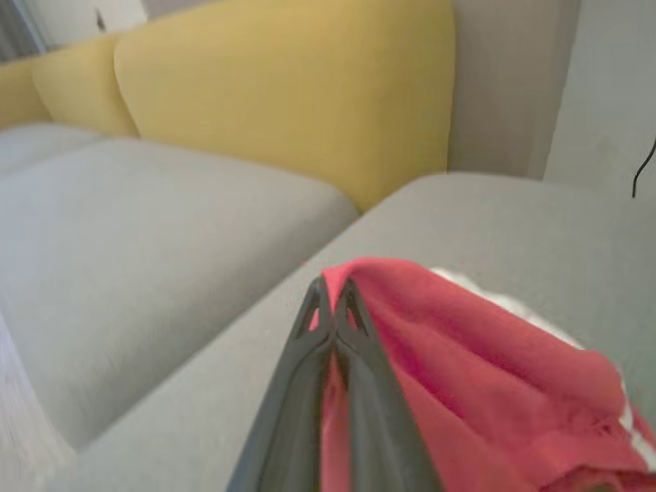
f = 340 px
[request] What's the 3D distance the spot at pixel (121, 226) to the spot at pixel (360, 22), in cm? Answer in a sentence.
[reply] I get 53.1 cm.
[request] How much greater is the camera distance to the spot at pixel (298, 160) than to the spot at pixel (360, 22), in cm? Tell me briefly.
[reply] About 20.8 cm further away.
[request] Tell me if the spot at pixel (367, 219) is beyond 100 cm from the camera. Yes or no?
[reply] No
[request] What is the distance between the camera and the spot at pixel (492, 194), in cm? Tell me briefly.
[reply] Depth: 50.4 cm.
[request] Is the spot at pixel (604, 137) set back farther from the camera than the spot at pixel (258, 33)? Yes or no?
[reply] Yes
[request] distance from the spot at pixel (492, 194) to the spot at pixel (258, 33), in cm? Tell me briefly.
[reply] Close to 55.0 cm.
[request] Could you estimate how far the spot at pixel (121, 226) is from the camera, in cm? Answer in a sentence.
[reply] Its depth is about 58.7 cm.
